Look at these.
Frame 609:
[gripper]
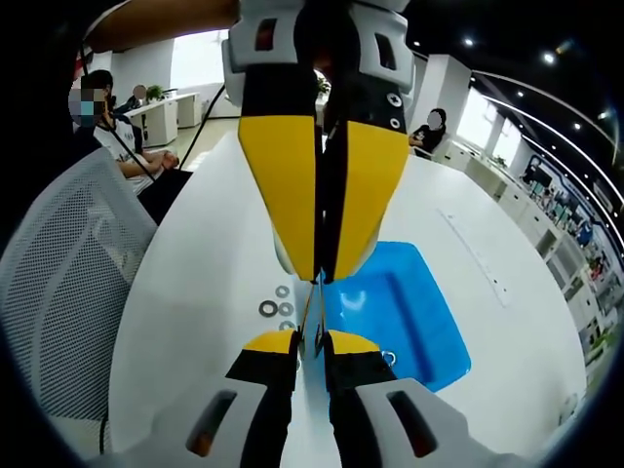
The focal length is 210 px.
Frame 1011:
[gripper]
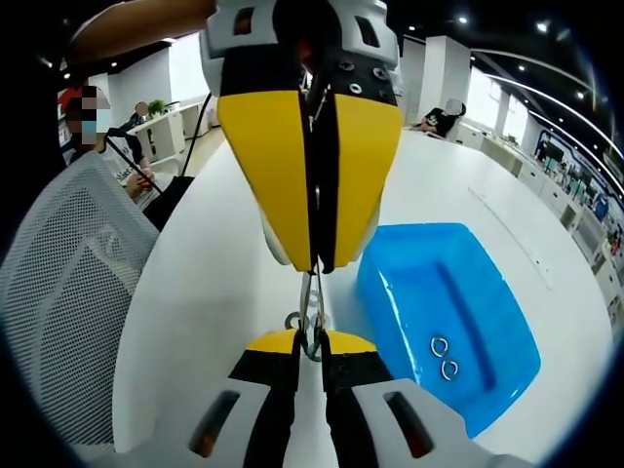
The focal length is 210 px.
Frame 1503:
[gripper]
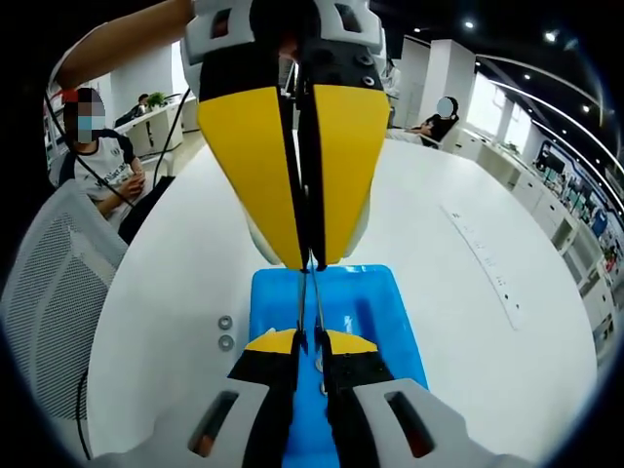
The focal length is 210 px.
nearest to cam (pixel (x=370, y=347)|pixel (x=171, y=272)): pixel (x=370, y=347)
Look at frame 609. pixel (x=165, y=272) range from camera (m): 0.201
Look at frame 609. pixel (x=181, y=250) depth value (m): 0.231
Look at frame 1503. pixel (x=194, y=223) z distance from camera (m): 0.278
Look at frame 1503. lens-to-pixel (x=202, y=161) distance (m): 0.442
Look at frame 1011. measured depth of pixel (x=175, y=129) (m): 2.447
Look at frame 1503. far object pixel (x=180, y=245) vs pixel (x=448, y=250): pixel (x=448, y=250)
